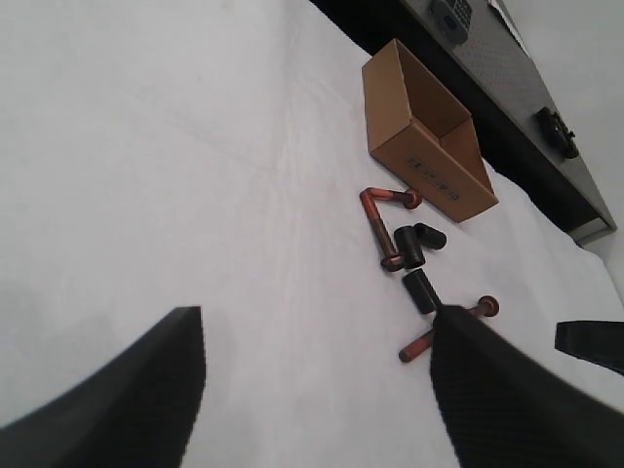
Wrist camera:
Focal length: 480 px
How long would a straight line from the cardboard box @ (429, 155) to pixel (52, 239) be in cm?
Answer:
34.6
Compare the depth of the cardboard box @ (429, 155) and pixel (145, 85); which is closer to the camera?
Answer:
pixel (145, 85)
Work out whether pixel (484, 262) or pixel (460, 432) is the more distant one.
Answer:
pixel (484, 262)
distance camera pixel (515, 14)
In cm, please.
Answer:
128.7
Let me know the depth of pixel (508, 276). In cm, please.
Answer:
57.7
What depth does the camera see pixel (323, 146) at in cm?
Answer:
41.4
